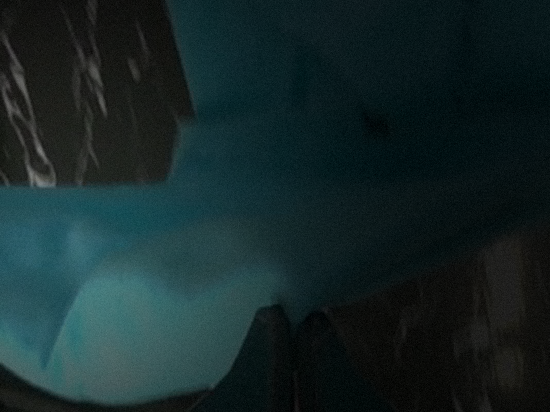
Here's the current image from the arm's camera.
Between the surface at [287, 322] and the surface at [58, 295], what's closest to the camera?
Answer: surface at [287, 322]
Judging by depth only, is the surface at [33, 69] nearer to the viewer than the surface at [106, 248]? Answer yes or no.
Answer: no
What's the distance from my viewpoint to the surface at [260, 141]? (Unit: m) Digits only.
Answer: 0.361
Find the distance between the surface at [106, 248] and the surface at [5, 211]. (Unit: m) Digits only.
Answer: 0.046
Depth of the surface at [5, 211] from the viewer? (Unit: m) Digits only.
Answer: 0.261
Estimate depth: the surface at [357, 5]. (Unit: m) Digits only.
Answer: 0.325
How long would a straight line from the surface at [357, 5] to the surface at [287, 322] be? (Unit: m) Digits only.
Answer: 0.216
